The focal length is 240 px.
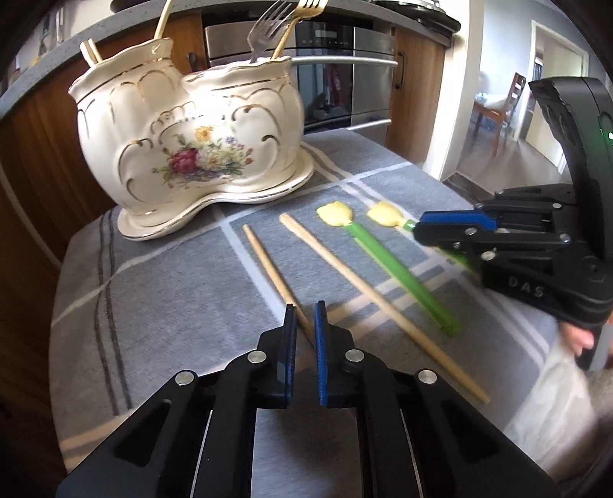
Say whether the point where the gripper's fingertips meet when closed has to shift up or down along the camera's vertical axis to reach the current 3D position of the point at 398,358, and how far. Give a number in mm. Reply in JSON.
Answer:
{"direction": "down", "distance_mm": 22}

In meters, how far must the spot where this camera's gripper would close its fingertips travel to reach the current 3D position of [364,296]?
0.04

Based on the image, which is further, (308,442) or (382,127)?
(382,127)

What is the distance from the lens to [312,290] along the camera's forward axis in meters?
0.14

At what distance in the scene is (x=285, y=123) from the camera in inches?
5.46

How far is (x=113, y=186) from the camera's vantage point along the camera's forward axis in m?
0.12

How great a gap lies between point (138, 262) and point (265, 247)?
110mm

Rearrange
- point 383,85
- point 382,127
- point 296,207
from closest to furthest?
point 296,207
point 383,85
point 382,127

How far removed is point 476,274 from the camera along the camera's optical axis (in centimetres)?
14.2

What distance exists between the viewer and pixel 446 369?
0.10 metres

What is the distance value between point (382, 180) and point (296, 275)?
13.6 cm

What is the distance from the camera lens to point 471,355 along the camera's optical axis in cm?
10.5

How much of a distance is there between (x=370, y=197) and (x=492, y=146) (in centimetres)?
251.8

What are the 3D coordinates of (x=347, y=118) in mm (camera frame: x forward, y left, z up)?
(614, -122, 399)

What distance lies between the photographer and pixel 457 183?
112.9cm

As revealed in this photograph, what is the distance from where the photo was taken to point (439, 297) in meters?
0.13

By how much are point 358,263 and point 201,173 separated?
126mm

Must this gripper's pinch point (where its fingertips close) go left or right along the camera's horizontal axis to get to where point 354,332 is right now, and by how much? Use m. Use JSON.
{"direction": "right", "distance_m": 0.027}

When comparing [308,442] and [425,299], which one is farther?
[425,299]

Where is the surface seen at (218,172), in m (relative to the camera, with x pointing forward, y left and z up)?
(0.152, 0.063, 0.057)

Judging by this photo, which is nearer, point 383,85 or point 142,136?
point 142,136

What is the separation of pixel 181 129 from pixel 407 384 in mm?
174

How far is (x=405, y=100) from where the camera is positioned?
0.69m

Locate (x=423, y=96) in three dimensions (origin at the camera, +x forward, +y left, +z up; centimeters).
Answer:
(74.3, -49.2, 65.9)

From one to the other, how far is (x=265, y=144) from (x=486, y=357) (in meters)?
0.20

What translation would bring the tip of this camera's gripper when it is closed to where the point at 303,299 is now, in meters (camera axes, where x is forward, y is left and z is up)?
(0.008, 0.002, 0.007)

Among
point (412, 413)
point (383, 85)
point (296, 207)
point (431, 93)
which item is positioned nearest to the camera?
point (412, 413)
